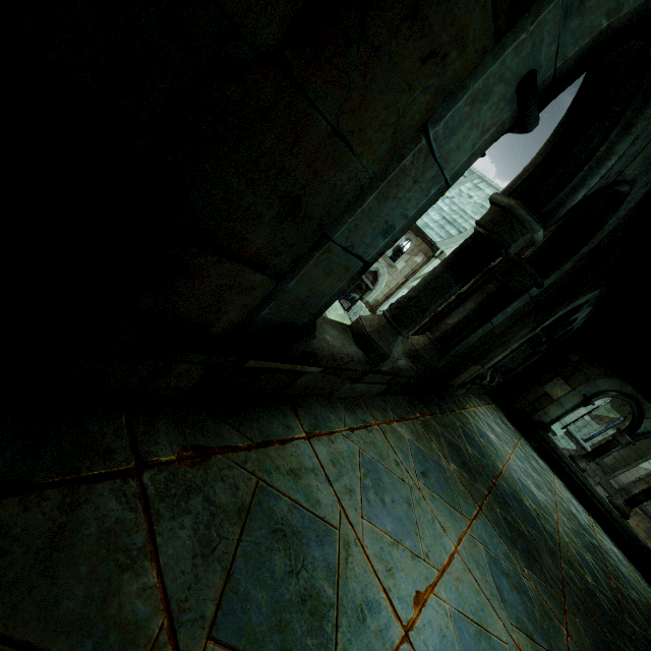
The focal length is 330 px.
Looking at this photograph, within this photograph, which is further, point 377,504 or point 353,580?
point 377,504

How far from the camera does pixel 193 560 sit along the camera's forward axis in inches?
36.7

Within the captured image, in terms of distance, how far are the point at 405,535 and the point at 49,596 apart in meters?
1.54

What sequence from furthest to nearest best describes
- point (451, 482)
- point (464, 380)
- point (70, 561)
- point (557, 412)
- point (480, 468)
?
point (557, 412) > point (464, 380) > point (480, 468) > point (451, 482) > point (70, 561)

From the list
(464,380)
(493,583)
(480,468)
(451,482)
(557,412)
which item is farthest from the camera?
(557,412)

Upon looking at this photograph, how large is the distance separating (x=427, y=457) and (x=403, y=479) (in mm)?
637

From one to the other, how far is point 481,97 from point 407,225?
0.40 m

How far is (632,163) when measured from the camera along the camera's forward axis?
170cm

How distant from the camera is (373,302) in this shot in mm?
22719

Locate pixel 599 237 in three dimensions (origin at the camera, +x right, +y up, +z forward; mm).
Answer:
(2056, 660, 2441)

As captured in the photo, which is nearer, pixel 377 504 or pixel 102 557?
pixel 102 557

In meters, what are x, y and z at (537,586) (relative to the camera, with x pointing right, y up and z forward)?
(1.60, -1.97, 2.46)

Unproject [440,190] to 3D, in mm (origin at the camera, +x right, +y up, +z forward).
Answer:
(388, 452, 1093)

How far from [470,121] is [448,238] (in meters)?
22.0

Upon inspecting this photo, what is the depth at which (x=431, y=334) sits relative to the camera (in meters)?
2.88

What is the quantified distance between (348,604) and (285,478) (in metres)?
0.49

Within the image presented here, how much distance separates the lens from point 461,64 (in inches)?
30.8

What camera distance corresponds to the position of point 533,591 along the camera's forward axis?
2.35 meters

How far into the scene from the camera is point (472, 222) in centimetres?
2164

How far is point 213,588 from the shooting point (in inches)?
36.2

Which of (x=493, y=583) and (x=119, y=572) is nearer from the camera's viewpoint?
(x=119, y=572)

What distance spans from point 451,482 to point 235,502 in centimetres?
211

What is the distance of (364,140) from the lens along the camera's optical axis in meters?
0.81
